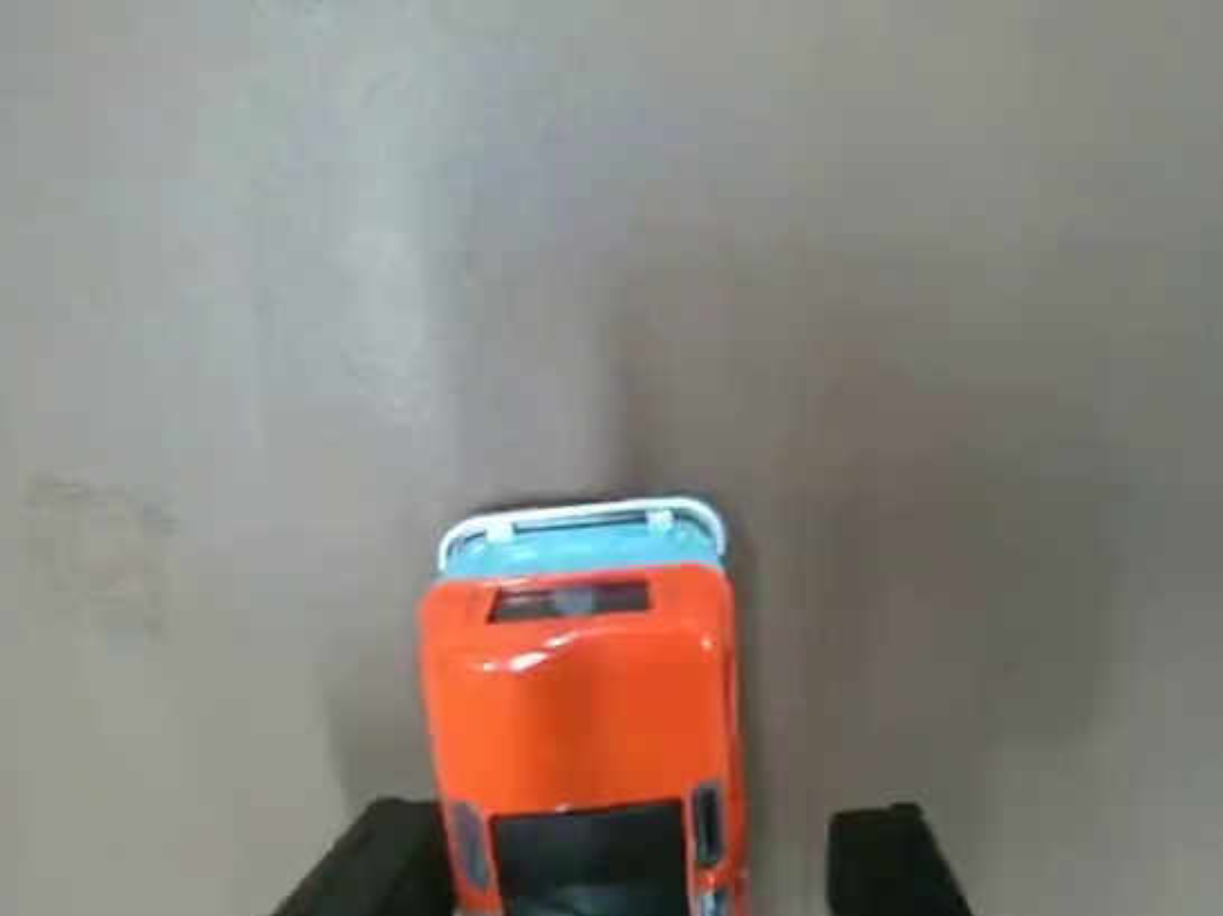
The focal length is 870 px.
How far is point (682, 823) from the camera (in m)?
0.13
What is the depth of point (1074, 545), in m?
0.17
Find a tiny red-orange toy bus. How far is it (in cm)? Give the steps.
Pixel: (576, 625)
Endpoints: (443, 801), (743, 783)
Span in pixels = √((743 - 443)² + (801 - 783)²) = 301 px
Physical span ≈ 4.5 cm
Depth = focal length × physical span / span in pixels = 870 × 4.5 / 301 = 13.0 cm
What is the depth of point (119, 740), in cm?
17.0
